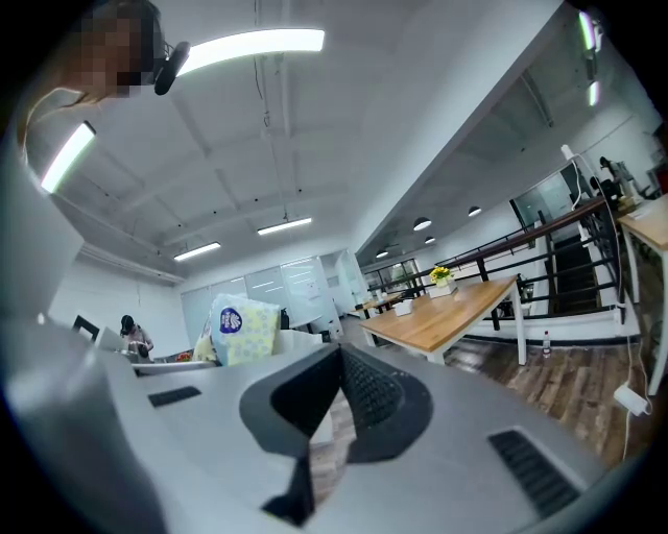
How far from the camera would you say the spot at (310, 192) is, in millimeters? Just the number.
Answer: 3685
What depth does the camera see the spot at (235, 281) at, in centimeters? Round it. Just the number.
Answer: 397
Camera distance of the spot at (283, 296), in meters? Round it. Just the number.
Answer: 4.05
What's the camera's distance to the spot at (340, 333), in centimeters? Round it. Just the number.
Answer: 399
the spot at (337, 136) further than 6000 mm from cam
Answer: nope
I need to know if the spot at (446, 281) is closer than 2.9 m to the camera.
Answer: yep
